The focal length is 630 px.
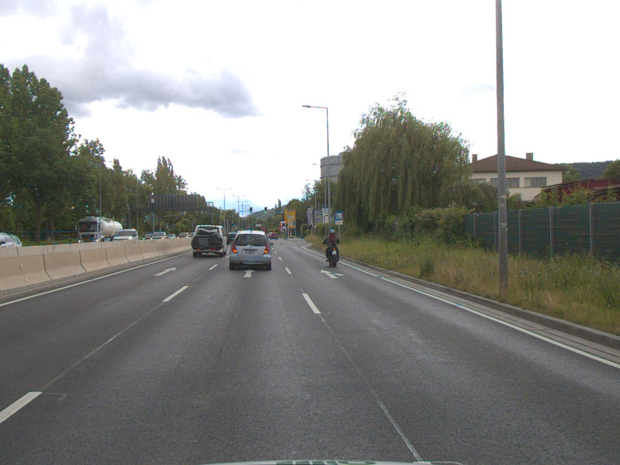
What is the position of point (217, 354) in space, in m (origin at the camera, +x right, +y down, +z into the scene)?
(-1.17, 1.48, 7.93)

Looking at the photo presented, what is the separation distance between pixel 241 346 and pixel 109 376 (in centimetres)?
234

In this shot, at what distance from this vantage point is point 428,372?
7.02 m

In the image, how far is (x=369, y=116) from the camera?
5404 cm

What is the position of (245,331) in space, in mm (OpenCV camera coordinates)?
(-1023, 1486, 9826)

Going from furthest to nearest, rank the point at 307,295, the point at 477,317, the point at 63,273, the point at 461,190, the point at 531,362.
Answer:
the point at 461,190
the point at 63,273
the point at 307,295
the point at 477,317
the point at 531,362

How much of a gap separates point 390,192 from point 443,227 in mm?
20404

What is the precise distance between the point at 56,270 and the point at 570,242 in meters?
15.5

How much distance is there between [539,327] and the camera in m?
10.7

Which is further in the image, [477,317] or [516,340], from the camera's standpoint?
[477,317]

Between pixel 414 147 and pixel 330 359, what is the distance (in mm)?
46475

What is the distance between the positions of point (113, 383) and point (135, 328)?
3820 mm

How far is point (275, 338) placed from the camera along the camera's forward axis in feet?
30.0

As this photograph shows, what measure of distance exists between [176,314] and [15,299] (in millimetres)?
4295

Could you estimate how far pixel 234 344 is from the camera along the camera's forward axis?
863 cm

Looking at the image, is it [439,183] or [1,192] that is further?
[1,192]

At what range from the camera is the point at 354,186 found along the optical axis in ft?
175

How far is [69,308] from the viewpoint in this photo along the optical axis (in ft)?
41.0

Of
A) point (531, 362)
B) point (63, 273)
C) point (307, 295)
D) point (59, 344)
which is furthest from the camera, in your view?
point (63, 273)

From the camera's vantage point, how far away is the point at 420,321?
442 inches

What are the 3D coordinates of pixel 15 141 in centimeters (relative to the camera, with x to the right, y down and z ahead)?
(-3023, -889, 6342)

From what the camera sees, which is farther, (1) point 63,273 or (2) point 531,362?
(1) point 63,273

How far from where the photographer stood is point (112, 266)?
974 inches
